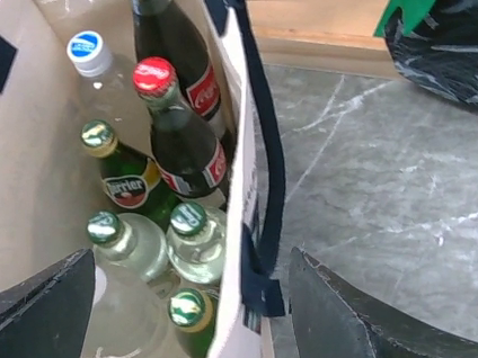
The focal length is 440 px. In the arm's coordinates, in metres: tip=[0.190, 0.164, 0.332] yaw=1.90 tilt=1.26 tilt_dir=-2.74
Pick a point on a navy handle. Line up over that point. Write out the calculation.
Navy handle: pixel (259, 288)
Where the gripper would land: (227, 300)
Offset right in the image ≈ 0.016 m
Offset up in the image ≈ 0.006 m
Image right, in the arm's axes = (cos(yaw), sin(yaw)) = (cos(1.90), sin(1.90)) = (-0.323, 0.946)
Image up, in the arm's axes = (-sin(yaw), cos(yaw)) = (-0.946, -0.323)
Move = offset right · image right + offset up · image up = 0.016 · (-0.323, 0.946) + 0.006 · (-0.946, -0.323) = (-0.011, 0.013) m
Goal = tip + move = (0.190, 0.164) + (-0.011, 0.013) = (0.179, 0.177) m
Distance to move = √((-0.011)² + 0.013²) = 0.017 m
Already lined up (within 0.02 m)? 0.017 < 0.02, so yes
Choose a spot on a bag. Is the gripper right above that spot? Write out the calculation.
Bag: pixel (14, 189)
Where the gripper would land: (227, 300)
Offset right in the image ≈ -0.179 m
Offset up in the image ≈ 0.102 m
Image right, in the arm's axes = (cos(yaw), sin(yaw)) = (cos(1.90), sin(1.90)) = (-0.323, 0.946)
Image up, in the arm's axes = (-sin(yaw), cos(yaw)) = (-0.946, -0.323)
Move = offset right · image right + offset up · image up = -0.179 · (-0.323, 0.946) + 0.102 · (-0.946, -0.323) = (-0.039, -0.202) m
Goal = tip + move = (0.190, 0.164) + (-0.039, -0.202) = (0.151, -0.038) m
Distance to move = √((-0.039)² + (-0.202)²) = 0.206 m
Lined up (within 0.02 m)? 0.206 ≥ 0.02, so no
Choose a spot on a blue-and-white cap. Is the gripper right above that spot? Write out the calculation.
Blue-and-white cap: pixel (91, 57)
Where the gripper would land: (227, 300)
Offset right in the image ≈ -0.112 m
Offset up in the image ≈ 0.199 m
Image right, in the arm's axes = (cos(yaw), sin(yaw)) = (cos(1.90), sin(1.90)) = (-0.323, 0.946)
Image up, in the arm's axes = (-sin(yaw), cos(yaw)) = (-0.946, -0.323)
Move = offset right · image right + offset up · image up = -0.112 · (-0.323, 0.946) + 0.199 · (-0.946, -0.323) = (-0.152, -0.170) m
Goal = tip + move = (0.190, 0.164) + (-0.152, -0.170) = (0.038, -0.006) m
Distance to move = √((-0.152)² + (-0.170)²) = 0.228 m
Lined up (within 0.02 m)? 0.228 ≥ 0.02, so no
